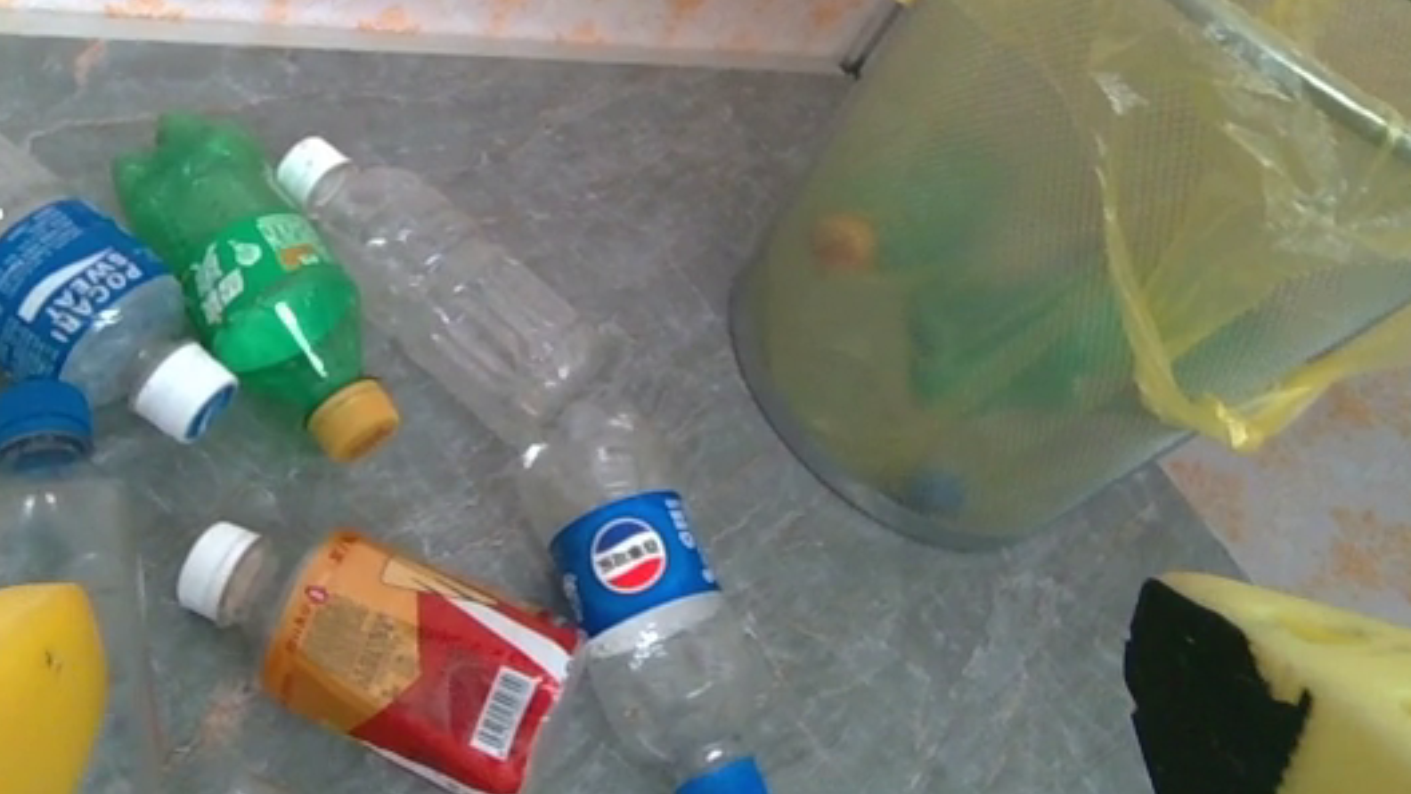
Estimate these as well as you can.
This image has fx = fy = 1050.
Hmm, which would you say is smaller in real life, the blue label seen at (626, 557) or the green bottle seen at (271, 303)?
blue label

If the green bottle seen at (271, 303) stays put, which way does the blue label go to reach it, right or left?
left

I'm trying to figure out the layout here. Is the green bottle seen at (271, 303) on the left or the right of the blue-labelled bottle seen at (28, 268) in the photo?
right

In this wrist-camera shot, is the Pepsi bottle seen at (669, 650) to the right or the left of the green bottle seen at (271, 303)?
right

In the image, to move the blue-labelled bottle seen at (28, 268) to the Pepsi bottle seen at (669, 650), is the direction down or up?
down

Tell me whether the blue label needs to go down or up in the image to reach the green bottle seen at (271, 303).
up

